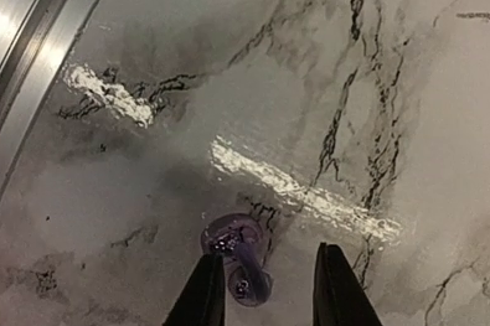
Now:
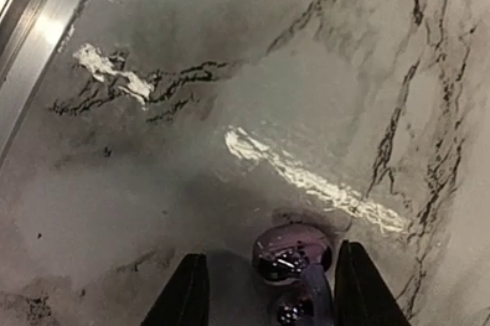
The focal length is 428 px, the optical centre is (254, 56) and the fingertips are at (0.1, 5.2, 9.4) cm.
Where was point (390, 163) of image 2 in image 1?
[334, 154]
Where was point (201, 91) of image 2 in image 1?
[176, 98]
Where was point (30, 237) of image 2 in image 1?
[40, 220]
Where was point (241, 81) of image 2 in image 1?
[207, 89]
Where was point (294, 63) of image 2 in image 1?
[250, 74]
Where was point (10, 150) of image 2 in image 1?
[23, 149]
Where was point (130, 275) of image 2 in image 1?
[122, 250]
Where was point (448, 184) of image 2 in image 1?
[388, 173]
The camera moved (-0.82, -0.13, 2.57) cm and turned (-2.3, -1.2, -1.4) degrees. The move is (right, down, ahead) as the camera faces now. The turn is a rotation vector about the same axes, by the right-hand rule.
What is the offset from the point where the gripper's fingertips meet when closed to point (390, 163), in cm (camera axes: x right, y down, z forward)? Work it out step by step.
Same point in image 1: (334, 154)
Lens distortion: too large to triangulate
Estimated depth ≈ 10.5 cm
Right of the camera ≈ 3.5 cm
Down from the camera ≈ 2.8 cm
From the fingertips = (right, down, depth) − fingertips = (3.5, 2.8, 10.5) − (0.1, 5.2, 9.4) = (3.4, -2.4, 1.1) cm
Is that point where the fingertips would close? no
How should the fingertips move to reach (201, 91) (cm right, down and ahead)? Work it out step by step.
Same point in image 1: (176, 98)
Lens distortion: too large to triangulate
Estimated depth ≈ 9.9 cm
Right of the camera = (x − centre x) × depth ÷ focal length = (201 − 254) × 9.9 ÷ 428 = -1.2 cm
Down from the camera = (y − centre y) × depth ÷ focal length = (91 − 56) × 9.9 ÷ 428 = 0.8 cm
From the fingertips = (right, down, depth) − fingertips = (-1.2, 0.8, 9.9) − (0.1, 5.2, 9.4) = (-1.3, -4.4, 0.5) cm
Is that point where the fingertips would close? no
